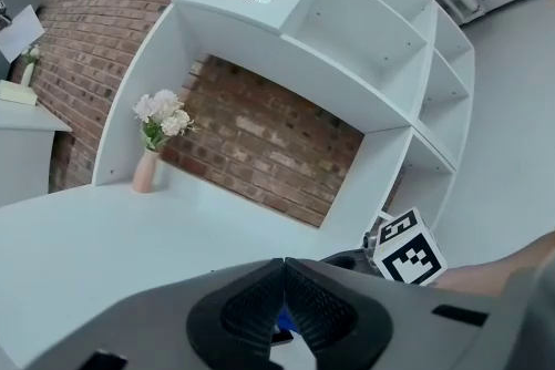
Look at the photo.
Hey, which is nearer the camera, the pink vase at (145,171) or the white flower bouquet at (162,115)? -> the white flower bouquet
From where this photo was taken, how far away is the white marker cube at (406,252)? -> ~0.142 m
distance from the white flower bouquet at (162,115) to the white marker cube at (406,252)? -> ~0.505 m
